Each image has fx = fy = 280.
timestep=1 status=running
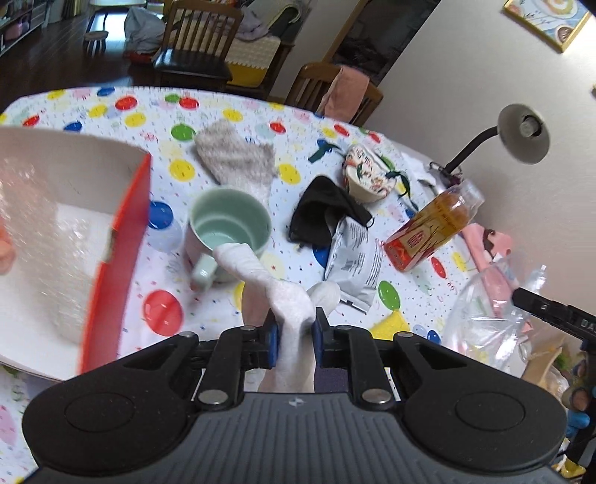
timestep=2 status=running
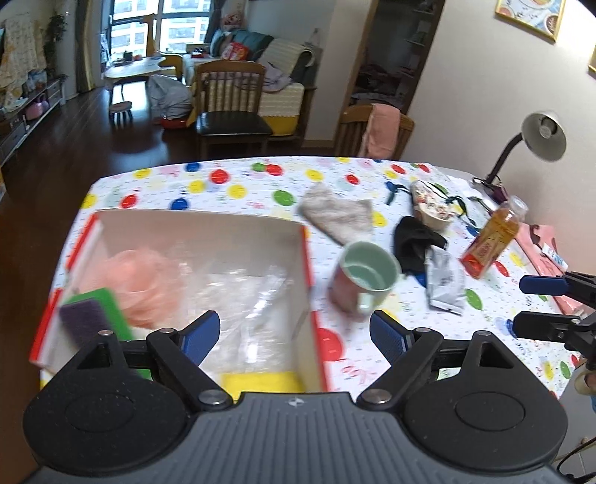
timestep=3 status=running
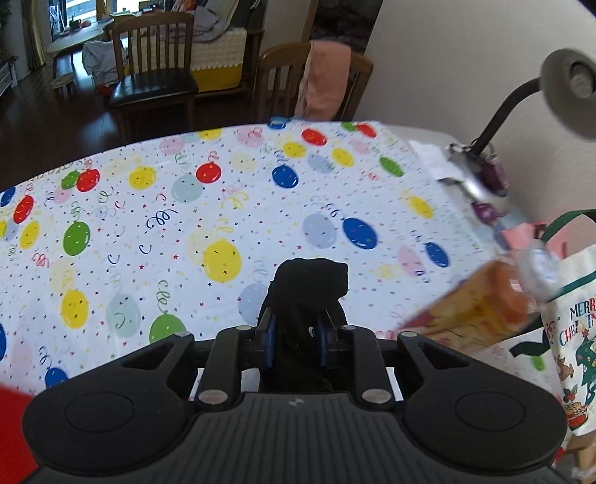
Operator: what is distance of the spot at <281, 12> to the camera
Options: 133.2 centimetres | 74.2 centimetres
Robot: 133.2 centimetres
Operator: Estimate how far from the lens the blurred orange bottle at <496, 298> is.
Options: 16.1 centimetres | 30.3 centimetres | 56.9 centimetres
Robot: 16.1 centimetres
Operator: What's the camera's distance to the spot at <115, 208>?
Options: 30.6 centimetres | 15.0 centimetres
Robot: 30.6 centimetres
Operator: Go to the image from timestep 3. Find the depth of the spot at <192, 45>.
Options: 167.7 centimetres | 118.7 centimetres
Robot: 118.7 centimetres
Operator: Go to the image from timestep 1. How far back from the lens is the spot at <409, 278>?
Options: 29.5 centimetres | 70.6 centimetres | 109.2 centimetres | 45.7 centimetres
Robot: 45.7 centimetres
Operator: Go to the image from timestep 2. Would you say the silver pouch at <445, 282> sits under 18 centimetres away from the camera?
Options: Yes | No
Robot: No
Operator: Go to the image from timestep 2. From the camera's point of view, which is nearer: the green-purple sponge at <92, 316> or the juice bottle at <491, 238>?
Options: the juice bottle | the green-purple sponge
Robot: the green-purple sponge
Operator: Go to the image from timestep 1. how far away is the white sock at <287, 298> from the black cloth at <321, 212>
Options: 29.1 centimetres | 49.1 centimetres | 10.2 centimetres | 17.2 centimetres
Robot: 29.1 centimetres
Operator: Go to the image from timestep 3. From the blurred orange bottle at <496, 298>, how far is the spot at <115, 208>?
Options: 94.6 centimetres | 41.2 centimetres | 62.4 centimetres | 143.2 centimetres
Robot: 41.2 centimetres
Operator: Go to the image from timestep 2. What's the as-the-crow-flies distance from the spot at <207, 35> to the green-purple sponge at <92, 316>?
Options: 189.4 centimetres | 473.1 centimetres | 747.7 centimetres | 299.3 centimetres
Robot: 473.1 centimetres
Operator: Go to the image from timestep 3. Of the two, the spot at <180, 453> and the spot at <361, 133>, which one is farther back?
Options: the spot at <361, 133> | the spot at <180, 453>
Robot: the spot at <361, 133>
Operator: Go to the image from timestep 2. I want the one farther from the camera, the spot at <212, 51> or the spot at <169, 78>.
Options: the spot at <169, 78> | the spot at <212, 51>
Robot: the spot at <212, 51>
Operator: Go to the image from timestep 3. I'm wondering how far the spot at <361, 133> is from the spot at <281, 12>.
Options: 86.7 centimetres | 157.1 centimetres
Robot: 157.1 centimetres
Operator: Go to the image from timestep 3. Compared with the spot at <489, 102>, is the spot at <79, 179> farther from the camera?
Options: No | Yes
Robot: No
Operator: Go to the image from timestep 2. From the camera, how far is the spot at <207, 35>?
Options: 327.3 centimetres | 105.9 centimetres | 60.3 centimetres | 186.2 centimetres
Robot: 327.3 centimetres
